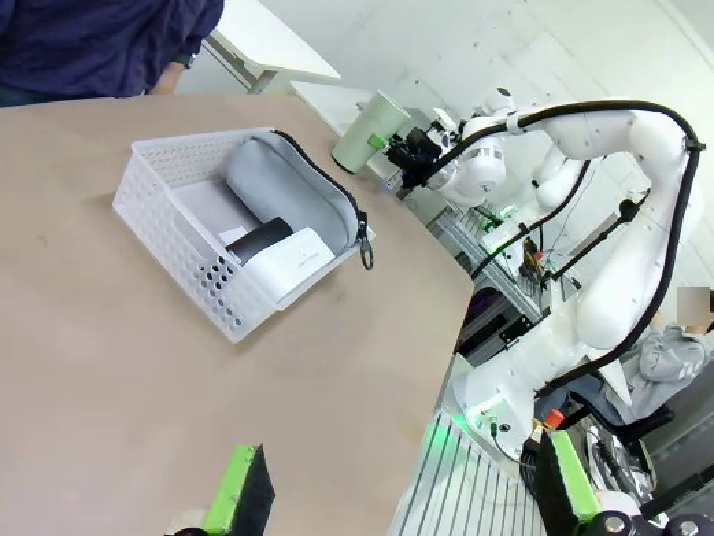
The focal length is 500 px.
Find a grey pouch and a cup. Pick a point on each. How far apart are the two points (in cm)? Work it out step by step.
Grey pouch: at (272, 174), depth ≈ 61.1 cm
Cup: at (381, 119), depth ≈ 91.2 cm
Gap across the image ≈ 23.9 cm
Depth gap = 91.2 - 61.1 = 30.1 cm
Straight-line distance = sqrt(gap across the image^2 + depth gap^2) = sqrt(23.9^2 + 30.1^2) = 38.4 cm
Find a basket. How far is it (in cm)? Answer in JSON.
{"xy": [174, 199], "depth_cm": 41.7}
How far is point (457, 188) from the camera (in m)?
1.038
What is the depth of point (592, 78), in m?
2.498
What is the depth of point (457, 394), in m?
0.959
